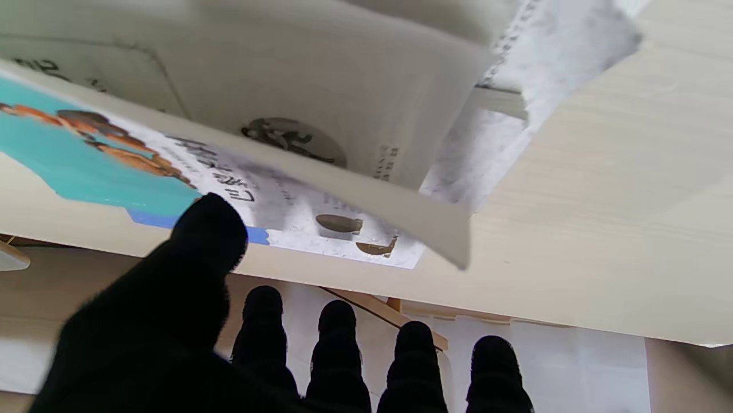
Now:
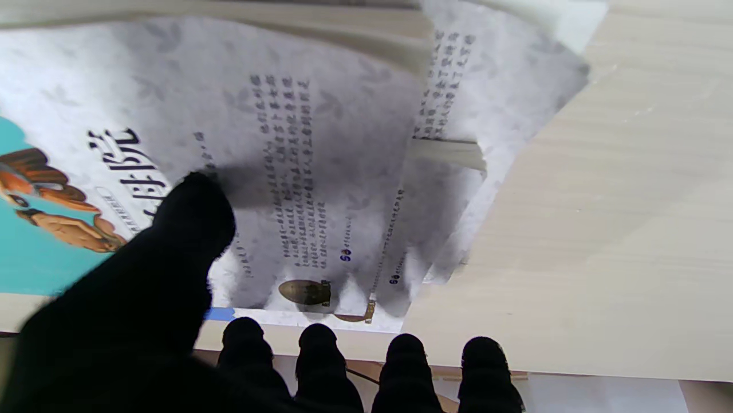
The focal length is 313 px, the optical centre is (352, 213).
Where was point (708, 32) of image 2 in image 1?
out of view
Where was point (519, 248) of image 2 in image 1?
[533, 203]
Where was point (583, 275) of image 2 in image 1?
[585, 233]
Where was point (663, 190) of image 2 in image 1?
[674, 163]
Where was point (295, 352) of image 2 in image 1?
[308, 281]
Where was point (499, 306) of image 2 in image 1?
[502, 254]
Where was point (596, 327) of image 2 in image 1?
[584, 282]
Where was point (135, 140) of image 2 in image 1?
moved
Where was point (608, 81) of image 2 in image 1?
[650, 58]
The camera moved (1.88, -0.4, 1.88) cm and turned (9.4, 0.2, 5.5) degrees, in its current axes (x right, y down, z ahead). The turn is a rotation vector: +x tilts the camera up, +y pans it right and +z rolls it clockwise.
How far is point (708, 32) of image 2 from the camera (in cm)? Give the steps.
In image 1: out of view, so can't triangulate
Depth ≈ 8.1 cm
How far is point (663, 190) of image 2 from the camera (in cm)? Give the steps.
In image 1: (674, 163)
Lens distortion: small
Corrected for the turn = (674, 163) rotated by (-9.4, -0.2, -5.5) degrees = (662, 185)
Parallax in y = 185 - 190 = -5 px, too small to triangulate
Depth ≈ 12.5 cm
